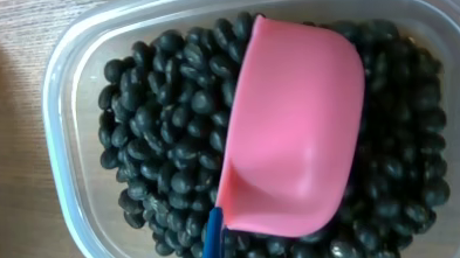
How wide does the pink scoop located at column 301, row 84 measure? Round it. 0.04m
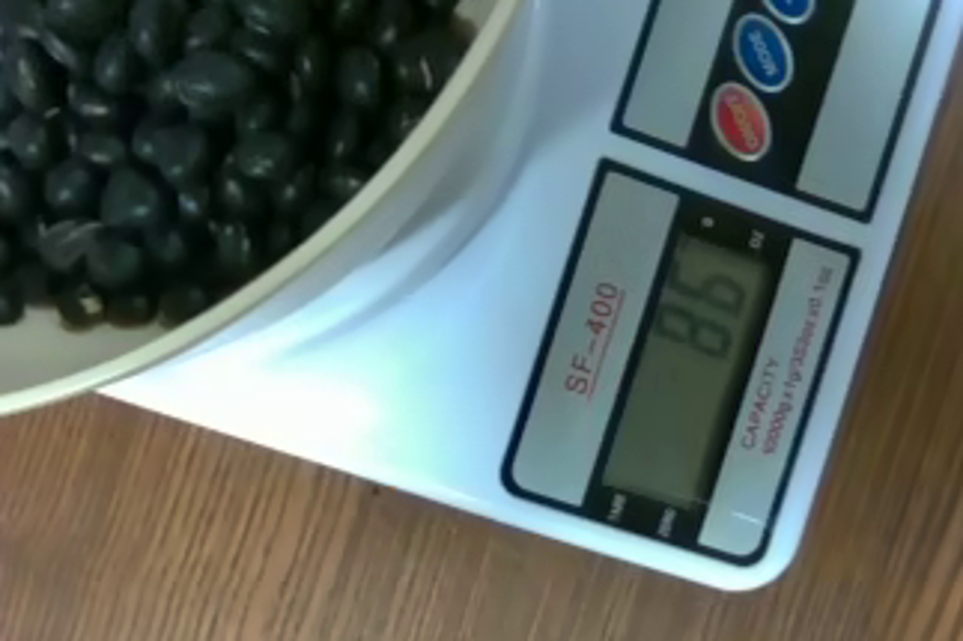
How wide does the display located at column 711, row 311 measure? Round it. 0.02m
